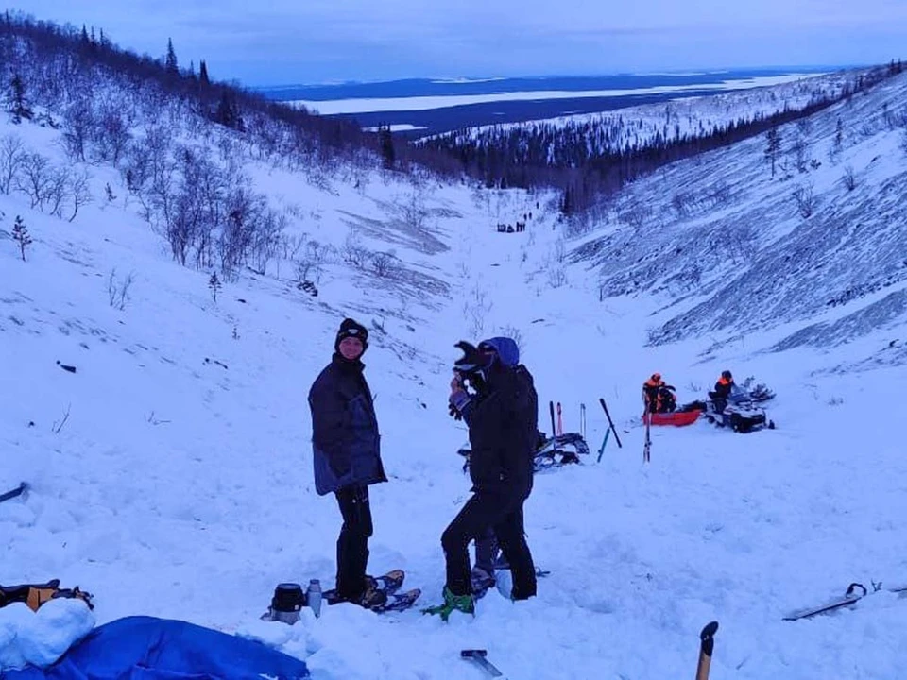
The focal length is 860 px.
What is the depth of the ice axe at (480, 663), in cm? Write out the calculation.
Opposite edges: (462, 649), (503, 676)
Real size ≈ 26.9 cm
Size in the image = √((503 − 462)² + (676 − 649)²) = 49 px
Distance from the camera = focal length × real size / size in the image = 860 × 26.9 / 49 = 472.1 cm
